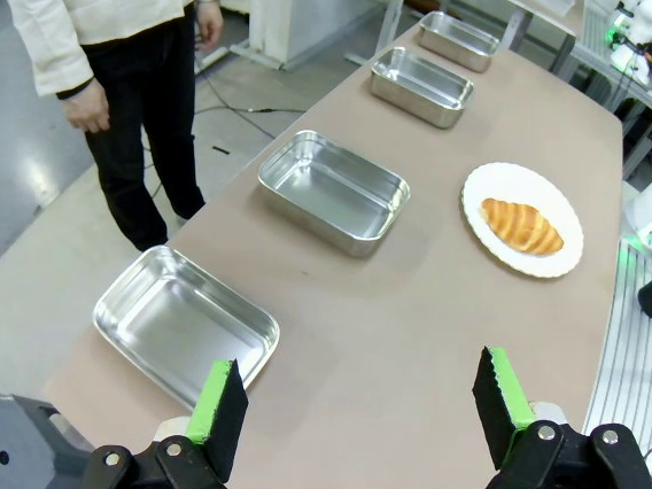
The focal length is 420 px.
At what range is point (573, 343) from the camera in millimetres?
514

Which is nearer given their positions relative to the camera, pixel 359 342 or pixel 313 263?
pixel 359 342

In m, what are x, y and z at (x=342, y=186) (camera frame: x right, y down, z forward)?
(0.024, -0.084, 0.602)

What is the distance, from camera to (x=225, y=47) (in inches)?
88.48

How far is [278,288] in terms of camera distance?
50.3 centimetres

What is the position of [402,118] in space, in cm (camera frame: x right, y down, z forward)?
(13.7, -22.6, 71.8)

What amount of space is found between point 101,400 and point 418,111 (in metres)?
0.66

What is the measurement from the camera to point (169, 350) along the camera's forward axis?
0.44 meters

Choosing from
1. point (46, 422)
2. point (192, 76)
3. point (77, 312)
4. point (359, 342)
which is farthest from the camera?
point (77, 312)

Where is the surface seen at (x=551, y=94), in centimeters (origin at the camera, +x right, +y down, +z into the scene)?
(55.2, -37.1, 87.6)

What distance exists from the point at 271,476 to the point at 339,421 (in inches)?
3.74

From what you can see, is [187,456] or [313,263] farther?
[313,263]

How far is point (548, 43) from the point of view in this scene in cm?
270.9

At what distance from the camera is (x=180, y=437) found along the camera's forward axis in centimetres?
9.3

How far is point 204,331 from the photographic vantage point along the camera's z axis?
18.15 inches

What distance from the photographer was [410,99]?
69.5 cm

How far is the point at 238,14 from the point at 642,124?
2617 millimetres

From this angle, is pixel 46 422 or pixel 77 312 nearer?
pixel 46 422

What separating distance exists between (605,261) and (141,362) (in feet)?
2.37

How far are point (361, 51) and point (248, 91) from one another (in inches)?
33.06

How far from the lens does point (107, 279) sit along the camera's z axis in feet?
4.70

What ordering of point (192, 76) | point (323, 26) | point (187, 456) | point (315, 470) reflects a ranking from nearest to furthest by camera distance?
point (187, 456)
point (315, 470)
point (192, 76)
point (323, 26)

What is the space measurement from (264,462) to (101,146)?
898 mm
